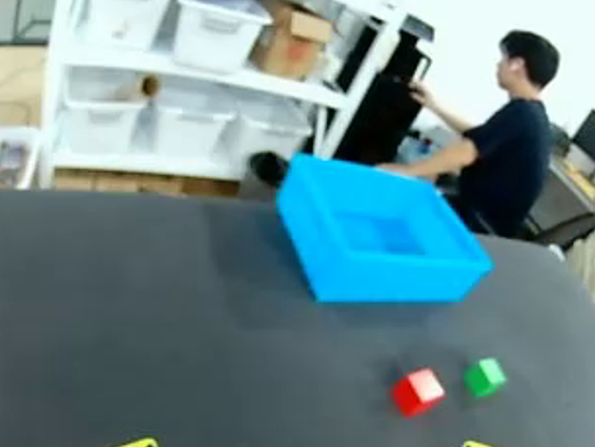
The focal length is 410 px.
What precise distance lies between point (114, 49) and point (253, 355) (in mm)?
1237

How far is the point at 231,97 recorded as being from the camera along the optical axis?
1.639 metres

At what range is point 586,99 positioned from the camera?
2.504 m

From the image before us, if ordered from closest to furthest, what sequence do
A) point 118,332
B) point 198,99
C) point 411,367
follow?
point 118,332, point 411,367, point 198,99

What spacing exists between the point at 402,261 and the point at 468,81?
2.243 meters

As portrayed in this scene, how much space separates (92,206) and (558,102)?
3.101 meters

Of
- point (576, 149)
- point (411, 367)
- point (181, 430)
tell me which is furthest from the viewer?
point (576, 149)

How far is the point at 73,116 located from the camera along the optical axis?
1266 millimetres

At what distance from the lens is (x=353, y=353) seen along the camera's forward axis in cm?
36.6

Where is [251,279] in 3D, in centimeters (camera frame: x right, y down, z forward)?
(-4.4, 5.3, 39.1)

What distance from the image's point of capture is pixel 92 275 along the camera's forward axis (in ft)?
1.030

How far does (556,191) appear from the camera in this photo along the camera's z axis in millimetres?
2338

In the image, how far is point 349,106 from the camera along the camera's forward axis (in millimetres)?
1615

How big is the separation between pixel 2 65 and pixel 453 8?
2.679 m

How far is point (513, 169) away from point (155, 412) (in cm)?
129.5

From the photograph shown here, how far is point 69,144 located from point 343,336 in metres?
1.368

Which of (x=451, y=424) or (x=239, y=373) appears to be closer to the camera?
(x=239, y=373)

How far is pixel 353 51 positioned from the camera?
1845 millimetres

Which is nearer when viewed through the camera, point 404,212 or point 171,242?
point 171,242

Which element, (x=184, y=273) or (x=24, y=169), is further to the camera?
(x=24, y=169)

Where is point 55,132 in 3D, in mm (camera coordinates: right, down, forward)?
(-873, -367, 1305)

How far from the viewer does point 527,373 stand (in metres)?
0.454

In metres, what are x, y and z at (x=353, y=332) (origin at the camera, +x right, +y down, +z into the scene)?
(0.054, 0.105, 0.390)
